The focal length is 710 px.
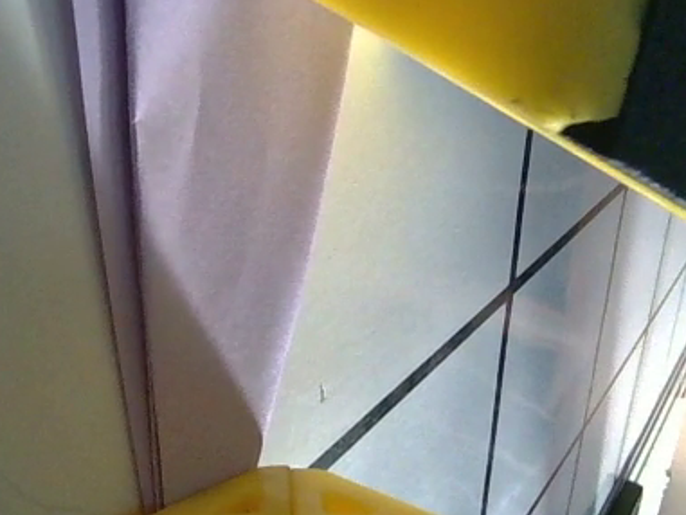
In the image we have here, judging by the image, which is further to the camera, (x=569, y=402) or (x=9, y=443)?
(x=569, y=402)

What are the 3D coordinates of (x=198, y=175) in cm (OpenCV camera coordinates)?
(-1.5, -0.9, 7.3)

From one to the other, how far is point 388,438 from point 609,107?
3.51 inches

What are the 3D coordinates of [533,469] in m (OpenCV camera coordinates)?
(0.060, 0.067, 0.232)

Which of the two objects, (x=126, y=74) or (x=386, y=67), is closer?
(x=126, y=74)

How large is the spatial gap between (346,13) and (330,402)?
0.210ft

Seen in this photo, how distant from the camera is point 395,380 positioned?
0.127 m

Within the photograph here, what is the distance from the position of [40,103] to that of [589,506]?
1.164 feet

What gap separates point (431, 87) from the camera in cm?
11.2

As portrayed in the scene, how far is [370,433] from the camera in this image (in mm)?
124

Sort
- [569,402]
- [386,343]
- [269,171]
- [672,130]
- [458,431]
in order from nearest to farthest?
[672,130], [269,171], [386,343], [458,431], [569,402]

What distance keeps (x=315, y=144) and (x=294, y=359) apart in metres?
0.030

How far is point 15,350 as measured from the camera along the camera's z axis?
0.195ft

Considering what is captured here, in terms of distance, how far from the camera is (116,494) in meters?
0.075

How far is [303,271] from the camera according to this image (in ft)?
0.305

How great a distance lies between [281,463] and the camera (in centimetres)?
10.2

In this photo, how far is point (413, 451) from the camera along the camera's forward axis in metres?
0.143

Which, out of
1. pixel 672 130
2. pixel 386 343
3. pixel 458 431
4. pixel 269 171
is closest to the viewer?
pixel 672 130

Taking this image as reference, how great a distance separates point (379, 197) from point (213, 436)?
4.3 cm

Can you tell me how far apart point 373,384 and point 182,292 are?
0.053 m

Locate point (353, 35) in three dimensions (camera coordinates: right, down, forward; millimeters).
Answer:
(1, -28, 91)

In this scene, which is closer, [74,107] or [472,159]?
[74,107]

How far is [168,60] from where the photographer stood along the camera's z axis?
2.58 inches
